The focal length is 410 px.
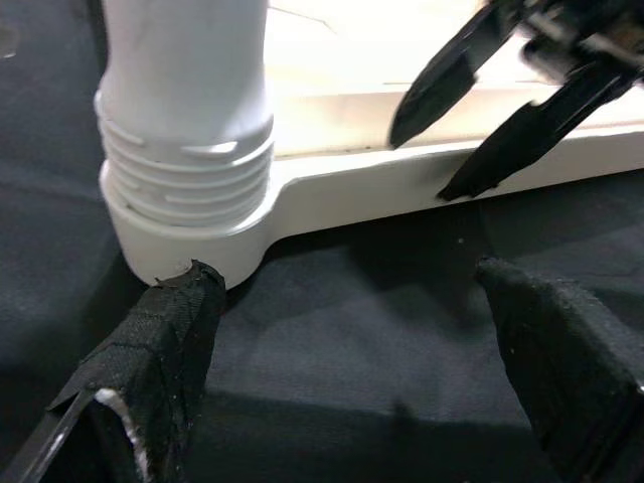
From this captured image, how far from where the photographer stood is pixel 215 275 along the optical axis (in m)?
0.096

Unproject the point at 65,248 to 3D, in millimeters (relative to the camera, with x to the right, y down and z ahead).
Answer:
(-106, 2, 167)

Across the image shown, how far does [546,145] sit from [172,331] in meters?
0.169

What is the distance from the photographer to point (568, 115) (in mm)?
162

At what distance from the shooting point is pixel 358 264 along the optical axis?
19.8 centimetres

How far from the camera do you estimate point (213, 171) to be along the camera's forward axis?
11.6 cm

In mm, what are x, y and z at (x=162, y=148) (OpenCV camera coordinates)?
(-43, -26, 110)

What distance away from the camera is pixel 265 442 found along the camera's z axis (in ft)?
0.472

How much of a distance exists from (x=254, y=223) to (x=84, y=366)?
83mm

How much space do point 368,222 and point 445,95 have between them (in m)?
0.072

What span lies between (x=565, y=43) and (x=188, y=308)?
0.177 metres

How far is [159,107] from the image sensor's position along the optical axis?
0.105 m

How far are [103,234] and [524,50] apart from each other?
20.5cm

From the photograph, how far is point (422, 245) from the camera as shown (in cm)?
21.5

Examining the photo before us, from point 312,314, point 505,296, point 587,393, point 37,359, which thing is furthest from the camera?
point 312,314

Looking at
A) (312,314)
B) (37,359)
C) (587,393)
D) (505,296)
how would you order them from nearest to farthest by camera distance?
(587,393) < (505,296) < (37,359) < (312,314)

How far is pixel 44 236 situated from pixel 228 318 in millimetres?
83

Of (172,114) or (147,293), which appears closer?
(147,293)

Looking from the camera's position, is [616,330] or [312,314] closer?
[616,330]

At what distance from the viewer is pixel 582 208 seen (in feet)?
0.886

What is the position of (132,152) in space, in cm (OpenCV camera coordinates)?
(-5.3, -2.5, 11.3)

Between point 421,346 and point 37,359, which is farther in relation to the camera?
point 421,346

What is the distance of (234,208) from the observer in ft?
0.426
